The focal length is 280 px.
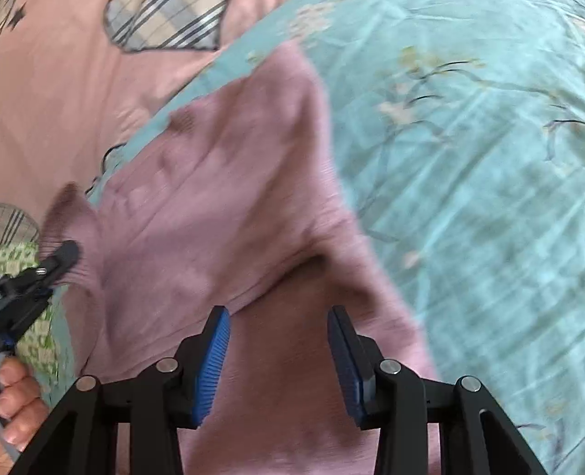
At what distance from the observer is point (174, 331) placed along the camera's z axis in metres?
0.23

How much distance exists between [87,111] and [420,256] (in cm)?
46.2

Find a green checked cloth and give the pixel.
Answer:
[17,259]

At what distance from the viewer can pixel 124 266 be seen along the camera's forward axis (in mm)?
296

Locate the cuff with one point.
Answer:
[65, 213]

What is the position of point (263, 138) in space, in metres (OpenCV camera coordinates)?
(-0.024, -0.086, 0.232)

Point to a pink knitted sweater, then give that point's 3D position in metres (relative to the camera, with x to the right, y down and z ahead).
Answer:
(225,195), at (-0.060, -0.038, 0.245)

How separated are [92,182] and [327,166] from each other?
0.43m

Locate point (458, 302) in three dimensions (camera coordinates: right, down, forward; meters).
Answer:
(0.099, 0.038, 0.142)

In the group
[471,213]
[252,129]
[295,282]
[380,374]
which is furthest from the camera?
[252,129]

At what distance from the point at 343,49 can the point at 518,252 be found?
0.23 metres

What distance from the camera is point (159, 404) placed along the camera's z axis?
0.182 feet

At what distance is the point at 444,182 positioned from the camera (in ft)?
0.55

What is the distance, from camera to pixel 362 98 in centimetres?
20.9

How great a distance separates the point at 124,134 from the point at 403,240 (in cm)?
43.2

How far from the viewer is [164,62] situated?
12.31 inches

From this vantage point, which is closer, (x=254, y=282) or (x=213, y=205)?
(x=254, y=282)

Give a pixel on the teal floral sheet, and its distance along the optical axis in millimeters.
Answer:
(486, 131), 153 millimeters

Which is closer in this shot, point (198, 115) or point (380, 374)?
point (380, 374)

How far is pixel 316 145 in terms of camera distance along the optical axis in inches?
7.72

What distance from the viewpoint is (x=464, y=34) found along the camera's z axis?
0.538ft
